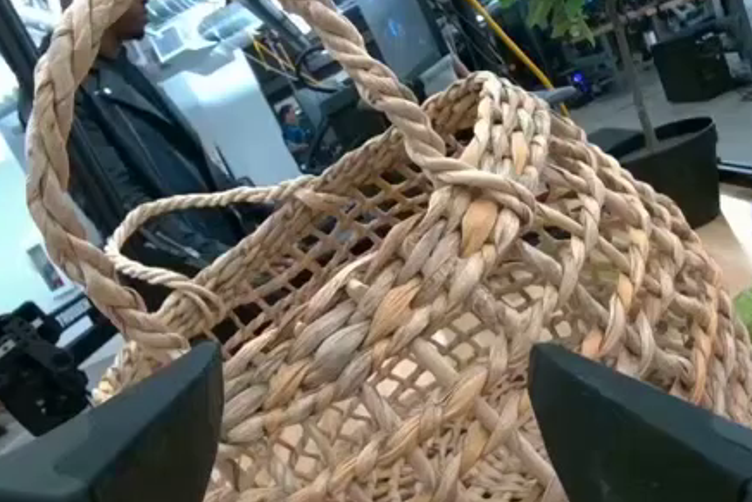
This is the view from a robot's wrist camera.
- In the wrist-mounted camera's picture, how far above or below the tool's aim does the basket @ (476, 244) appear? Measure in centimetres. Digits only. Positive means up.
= 0.2
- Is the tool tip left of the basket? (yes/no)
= Yes
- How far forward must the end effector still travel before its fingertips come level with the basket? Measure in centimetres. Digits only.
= 6.8
